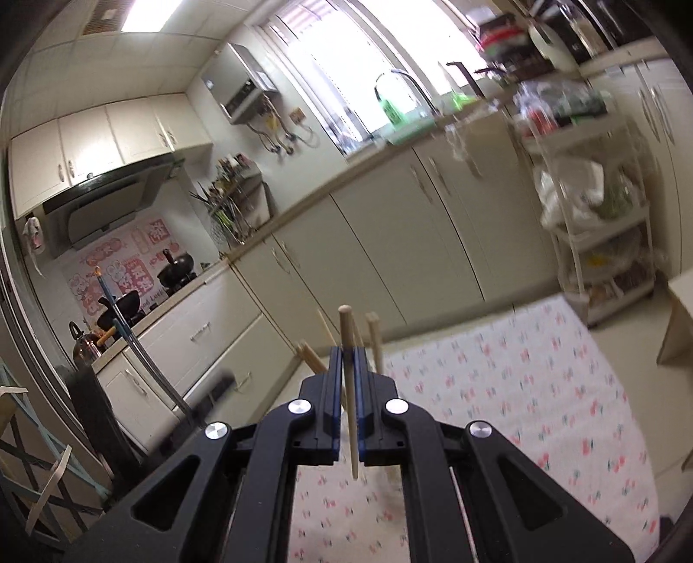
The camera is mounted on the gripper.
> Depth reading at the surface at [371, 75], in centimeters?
It's about 120.1 centimetres away.
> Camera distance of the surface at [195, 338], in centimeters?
Approximately 111.5 centimetres.
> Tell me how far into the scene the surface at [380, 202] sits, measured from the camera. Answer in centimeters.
It's roughly 95.6 centimetres from the lens.
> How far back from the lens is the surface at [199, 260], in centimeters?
Roughly 178.8 centimetres from the viewpoint.
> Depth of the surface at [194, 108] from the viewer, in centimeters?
Roughly 152.4 centimetres from the viewpoint.
